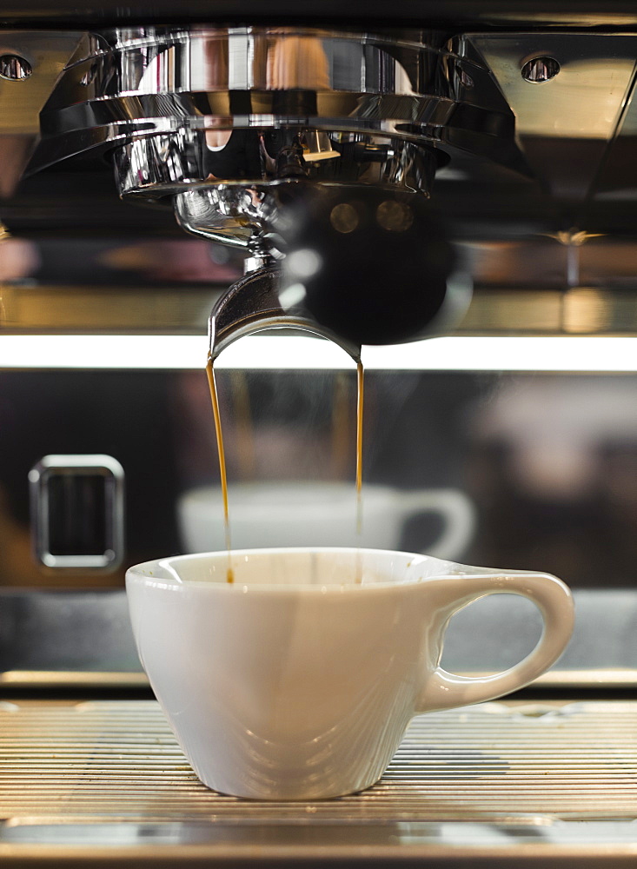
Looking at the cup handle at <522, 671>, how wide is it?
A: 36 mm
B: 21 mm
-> A
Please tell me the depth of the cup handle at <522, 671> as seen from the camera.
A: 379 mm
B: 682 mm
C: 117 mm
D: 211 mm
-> A
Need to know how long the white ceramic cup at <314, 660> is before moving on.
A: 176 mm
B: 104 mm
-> B
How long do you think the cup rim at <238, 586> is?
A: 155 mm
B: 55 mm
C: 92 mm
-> C
